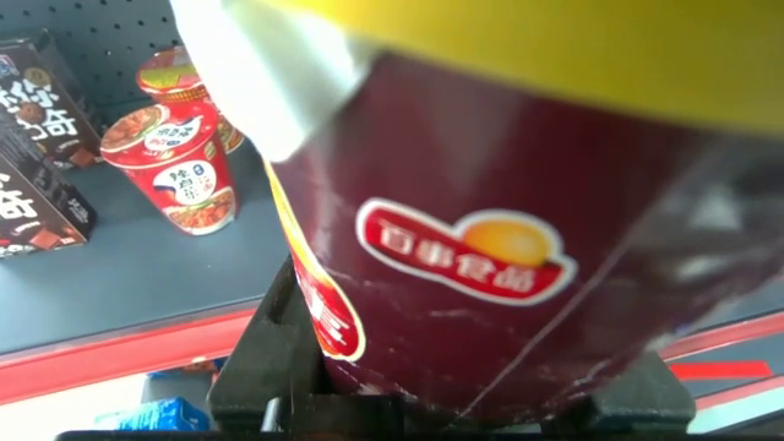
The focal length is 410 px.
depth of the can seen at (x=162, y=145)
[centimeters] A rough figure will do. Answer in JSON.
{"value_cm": 33}
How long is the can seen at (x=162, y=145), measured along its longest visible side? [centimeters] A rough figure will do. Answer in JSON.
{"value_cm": 11}
